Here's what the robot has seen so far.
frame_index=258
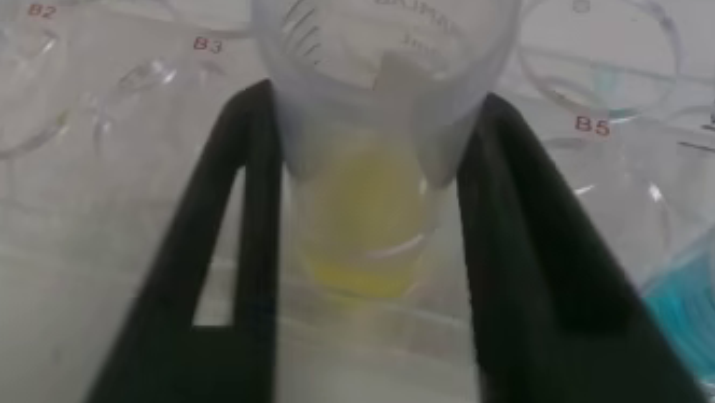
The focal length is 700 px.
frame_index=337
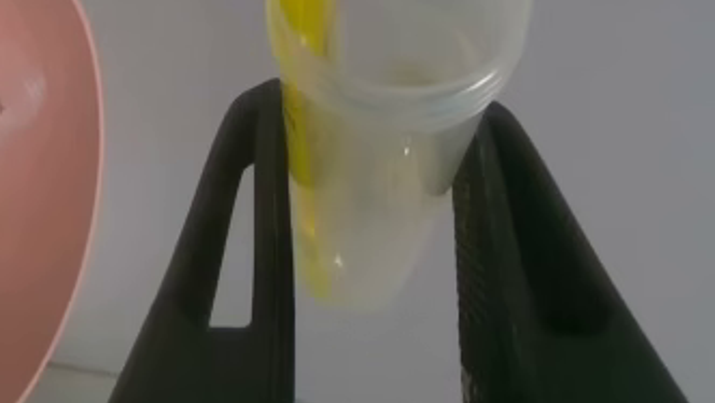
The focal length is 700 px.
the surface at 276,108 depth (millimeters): 116
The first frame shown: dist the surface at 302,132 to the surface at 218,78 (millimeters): 105
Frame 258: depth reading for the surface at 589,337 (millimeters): 81
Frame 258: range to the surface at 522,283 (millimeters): 87
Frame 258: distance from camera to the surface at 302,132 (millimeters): 112
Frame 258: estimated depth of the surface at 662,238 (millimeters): 193
